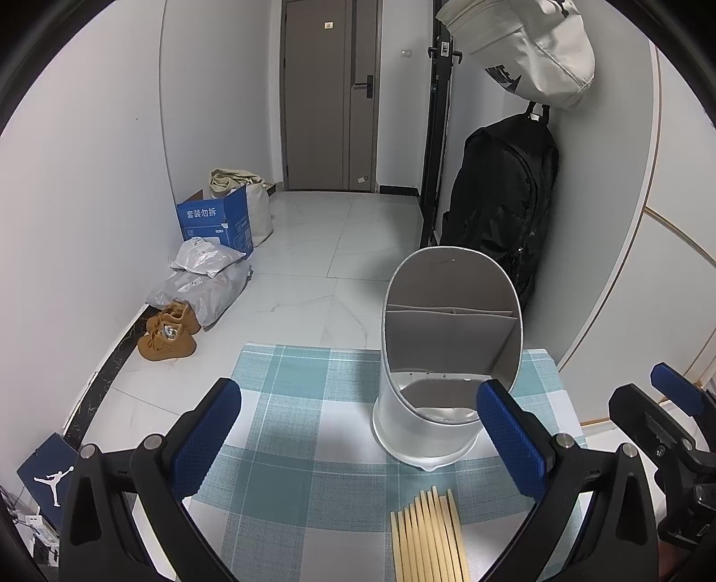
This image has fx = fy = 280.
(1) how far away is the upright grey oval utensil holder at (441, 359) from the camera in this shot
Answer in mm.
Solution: 224mm.
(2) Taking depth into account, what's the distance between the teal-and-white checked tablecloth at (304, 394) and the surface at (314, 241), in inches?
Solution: 52.4in.
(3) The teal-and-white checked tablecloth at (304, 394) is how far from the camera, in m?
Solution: 0.303m.
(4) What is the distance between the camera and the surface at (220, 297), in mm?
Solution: 987mm.
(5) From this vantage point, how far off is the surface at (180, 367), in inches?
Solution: 31.8in.
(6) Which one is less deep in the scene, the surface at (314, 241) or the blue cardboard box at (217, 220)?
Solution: The blue cardboard box at (217, 220).
